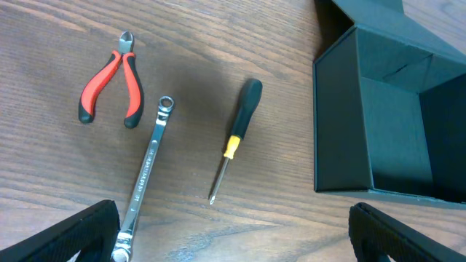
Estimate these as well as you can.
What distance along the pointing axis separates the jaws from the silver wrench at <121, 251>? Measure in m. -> 0.067 m
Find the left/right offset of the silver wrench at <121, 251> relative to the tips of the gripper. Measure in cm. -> left 9.8 cm
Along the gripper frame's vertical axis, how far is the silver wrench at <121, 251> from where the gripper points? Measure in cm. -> down 11.2 cm
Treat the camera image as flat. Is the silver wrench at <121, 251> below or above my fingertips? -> below
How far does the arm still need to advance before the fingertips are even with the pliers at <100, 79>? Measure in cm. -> 16.1 cm
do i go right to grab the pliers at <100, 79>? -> no
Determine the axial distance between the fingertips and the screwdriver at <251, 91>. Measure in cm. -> 19.3 cm
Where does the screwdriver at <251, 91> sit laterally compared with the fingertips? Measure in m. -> right 0.020 m
